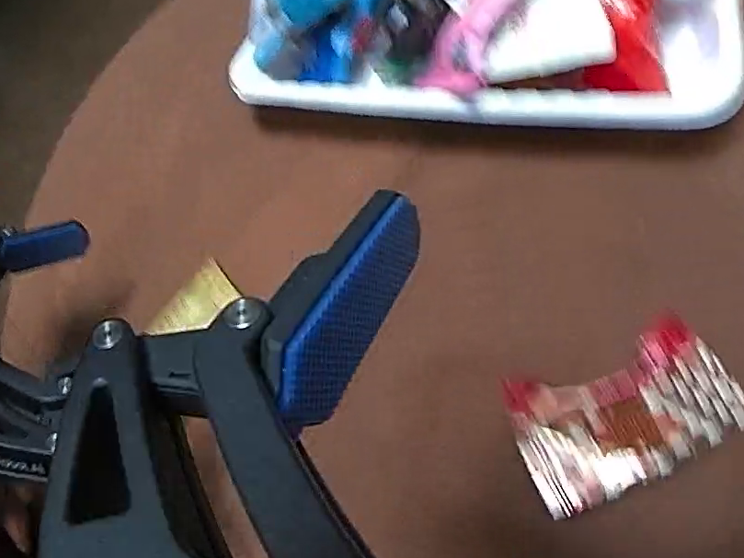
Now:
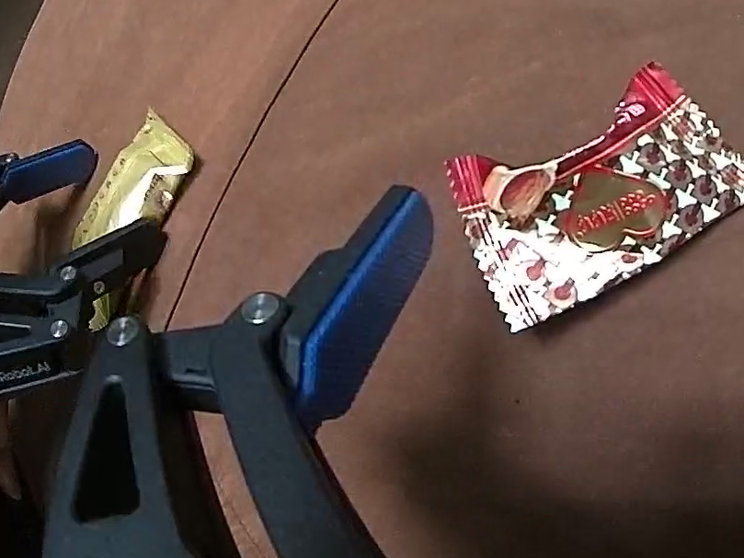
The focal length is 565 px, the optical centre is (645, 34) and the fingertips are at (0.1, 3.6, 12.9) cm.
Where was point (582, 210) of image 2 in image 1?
[609, 425]
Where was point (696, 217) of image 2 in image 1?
[702, 441]
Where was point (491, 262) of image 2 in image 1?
[532, 455]
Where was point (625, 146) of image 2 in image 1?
[647, 380]
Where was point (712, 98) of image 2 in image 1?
[725, 341]
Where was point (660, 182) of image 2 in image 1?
[674, 411]
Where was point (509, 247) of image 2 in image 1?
[546, 443]
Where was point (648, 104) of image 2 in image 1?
[668, 345]
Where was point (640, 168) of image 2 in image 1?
[658, 399]
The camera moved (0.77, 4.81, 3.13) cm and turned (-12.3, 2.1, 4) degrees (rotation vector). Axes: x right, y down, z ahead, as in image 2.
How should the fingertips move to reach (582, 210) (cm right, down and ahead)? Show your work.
Match in image 1: (609, 425)
Lens distortion: too large to triangulate
Depth by eye ≈ 14.1 cm
Right of the camera ≈ -1.6 cm
Down from the camera ≈ 4.6 cm
From the fingertips = (right, down, depth) - fingertips = (-1.6, 4.6, 14.1) - (0.1, 3.6, 12.9) = (-1.7, 1.0, 1.2) cm
Between the fingers? maybe
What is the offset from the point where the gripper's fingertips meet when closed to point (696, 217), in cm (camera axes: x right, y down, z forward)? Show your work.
Match in image 1: (702, 441)
Lens distortion: too large to triangulate
Depth by eye ≈ 14.7 cm
Right of the camera ≈ 1.4 cm
Down from the camera ≈ 5.0 cm
From the fingertips = (right, down, depth) - fingertips = (1.4, 5.0, 14.7) - (0.1, 3.6, 12.9) = (1.3, 1.4, 1.8) cm
Between the fingers? maybe
